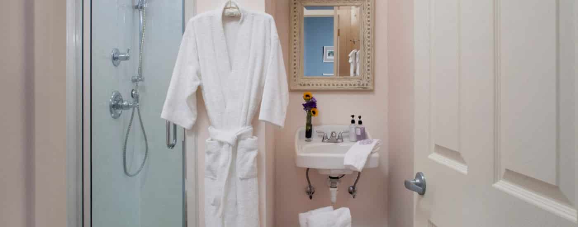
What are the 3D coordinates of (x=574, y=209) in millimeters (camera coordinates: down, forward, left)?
(133, 392, -394)

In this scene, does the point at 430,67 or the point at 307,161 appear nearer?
the point at 430,67

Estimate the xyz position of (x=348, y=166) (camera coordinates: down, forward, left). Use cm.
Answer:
(30, 159, -33)

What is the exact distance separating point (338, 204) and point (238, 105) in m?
1.13

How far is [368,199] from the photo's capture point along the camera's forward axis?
205cm

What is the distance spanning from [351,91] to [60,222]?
185 centimetres

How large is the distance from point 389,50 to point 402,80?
14.2 inches

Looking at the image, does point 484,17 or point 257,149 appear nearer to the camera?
point 484,17

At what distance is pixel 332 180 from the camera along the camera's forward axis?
1.83m

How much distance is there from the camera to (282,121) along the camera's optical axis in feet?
4.62

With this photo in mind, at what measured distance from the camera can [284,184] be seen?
2059 millimetres

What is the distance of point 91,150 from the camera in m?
1.18

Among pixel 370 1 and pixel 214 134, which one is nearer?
pixel 214 134

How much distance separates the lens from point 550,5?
419 millimetres

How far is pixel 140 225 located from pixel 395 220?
159 cm

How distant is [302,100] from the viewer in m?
2.04

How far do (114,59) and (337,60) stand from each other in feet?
4.53

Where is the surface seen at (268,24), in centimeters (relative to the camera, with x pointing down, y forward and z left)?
(-45, 144, 11)

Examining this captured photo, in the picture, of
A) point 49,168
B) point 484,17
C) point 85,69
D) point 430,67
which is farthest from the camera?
point 85,69

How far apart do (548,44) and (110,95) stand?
162 centimetres

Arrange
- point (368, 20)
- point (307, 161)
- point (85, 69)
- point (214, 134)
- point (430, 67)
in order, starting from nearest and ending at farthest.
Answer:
1. point (430, 67)
2. point (85, 69)
3. point (214, 134)
4. point (307, 161)
5. point (368, 20)

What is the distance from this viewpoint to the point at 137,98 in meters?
1.65

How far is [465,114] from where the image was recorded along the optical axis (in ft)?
2.04
